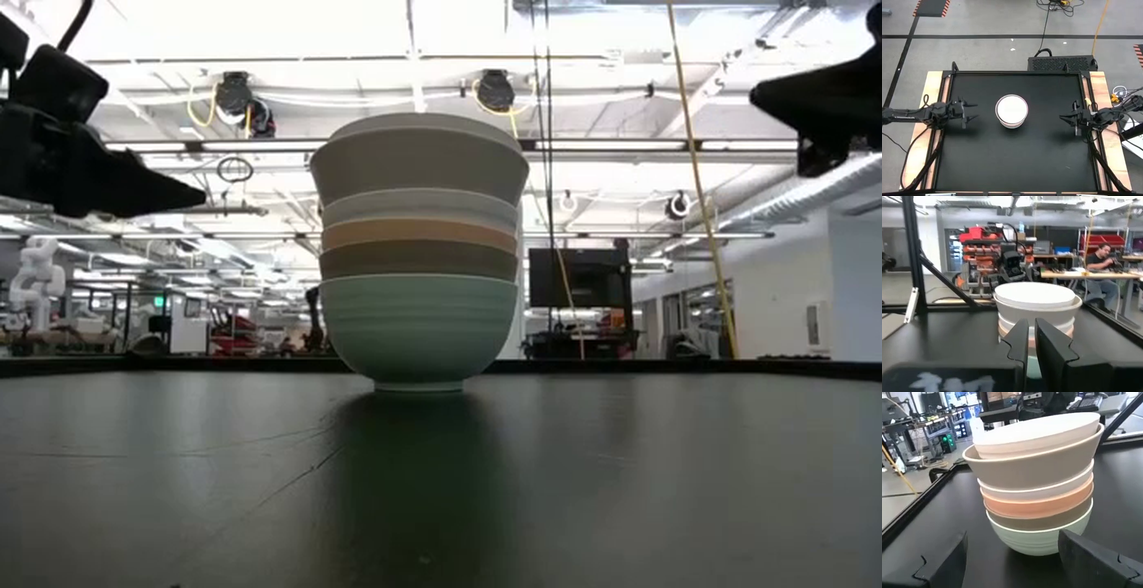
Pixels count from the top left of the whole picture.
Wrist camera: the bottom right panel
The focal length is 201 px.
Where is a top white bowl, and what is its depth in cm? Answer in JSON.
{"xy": [1037, 429], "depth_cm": 27.7}
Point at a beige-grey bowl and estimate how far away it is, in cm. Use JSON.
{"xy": [1031, 466], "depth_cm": 19.1}
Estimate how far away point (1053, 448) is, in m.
0.194
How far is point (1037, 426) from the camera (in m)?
0.280
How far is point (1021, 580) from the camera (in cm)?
27.5
